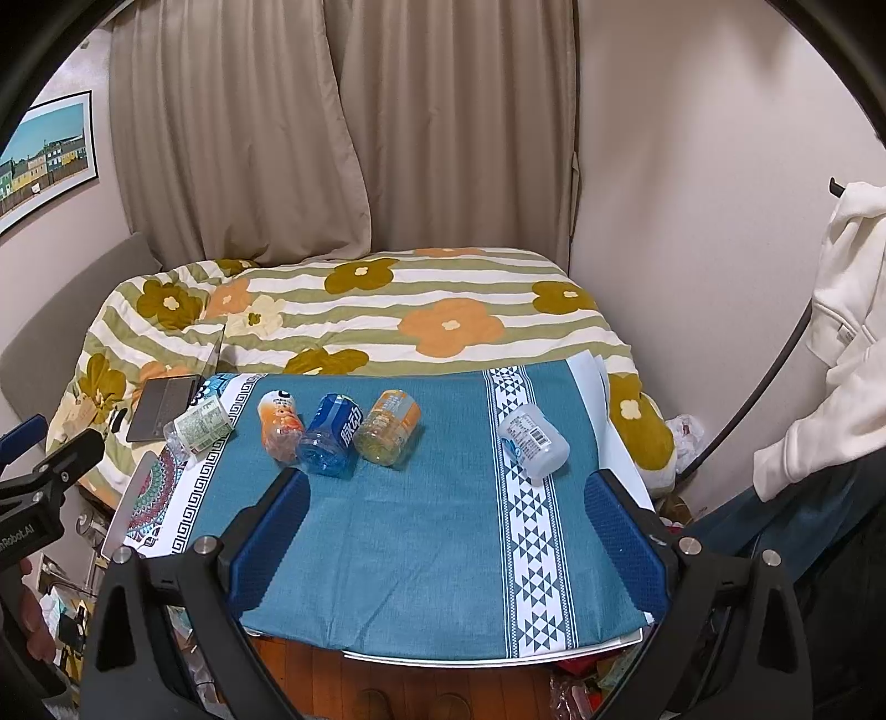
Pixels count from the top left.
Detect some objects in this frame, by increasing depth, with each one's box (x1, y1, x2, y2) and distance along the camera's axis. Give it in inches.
1. blue labeled plastic bottle: [296, 394, 363, 477]; 14.4 in
2. clear plastic bottle: [498, 404, 570, 481]; 14.4 in
3. clear plastic bottle: [354, 389, 421, 466]; 15.1 in
4. clear plastic bottle: [257, 390, 305, 464]; 15.3 in
5. clear plastic bottle: [163, 395, 233, 464]; 15.7 in
6. white plastic bag: [666, 414, 704, 474]; 28.2 in
7. floral striped bedding: [50, 248, 675, 507]; 40.0 in

